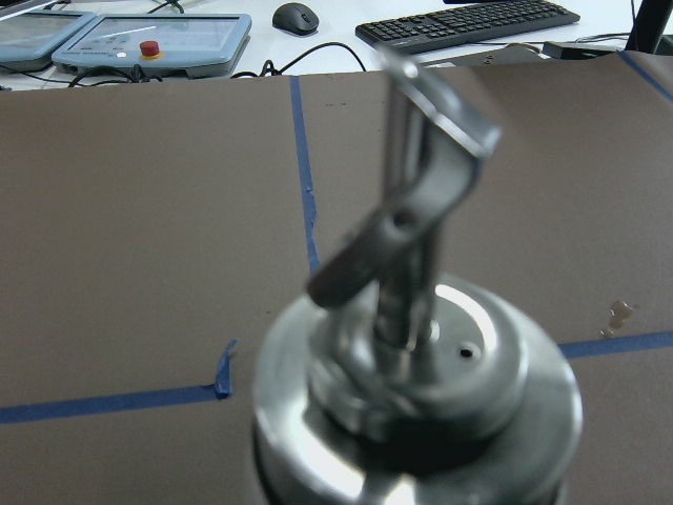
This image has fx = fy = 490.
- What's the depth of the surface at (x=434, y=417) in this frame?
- about 16.4 centimetres
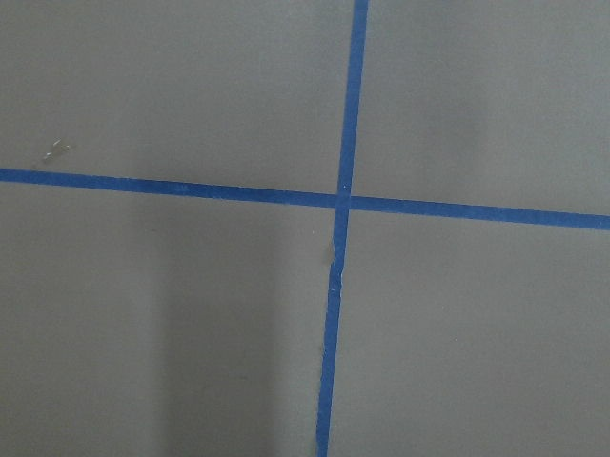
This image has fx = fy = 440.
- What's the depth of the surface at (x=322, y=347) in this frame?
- about 32.9 centimetres
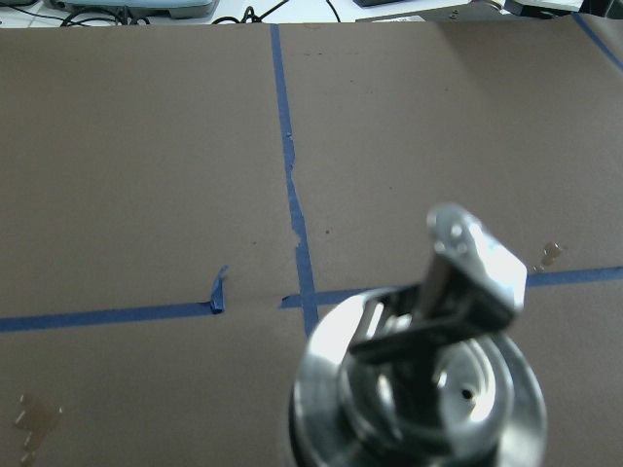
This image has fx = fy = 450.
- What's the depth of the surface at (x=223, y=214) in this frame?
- about 34.5 centimetres
